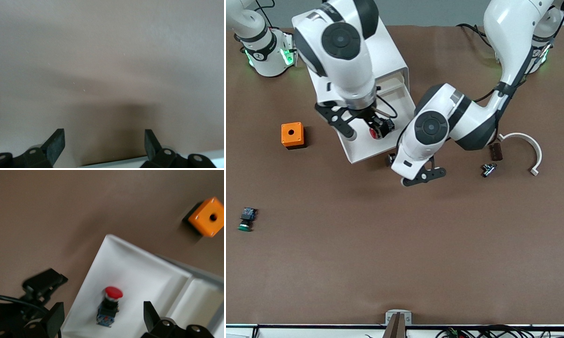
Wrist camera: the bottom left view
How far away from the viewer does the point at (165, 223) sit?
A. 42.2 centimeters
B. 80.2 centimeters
A. 42.2 centimeters
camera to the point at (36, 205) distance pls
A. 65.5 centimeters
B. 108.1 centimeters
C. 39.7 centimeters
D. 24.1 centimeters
C. 39.7 centimeters
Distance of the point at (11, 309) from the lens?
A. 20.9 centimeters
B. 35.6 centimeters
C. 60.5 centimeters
A. 20.9 centimeters
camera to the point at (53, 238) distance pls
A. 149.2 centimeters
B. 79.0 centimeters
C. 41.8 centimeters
C. 41.8 centimeters
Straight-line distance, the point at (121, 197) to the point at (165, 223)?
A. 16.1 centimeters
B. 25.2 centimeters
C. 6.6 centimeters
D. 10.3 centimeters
A. 16.1 centimeters
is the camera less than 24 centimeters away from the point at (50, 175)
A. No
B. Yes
A. No
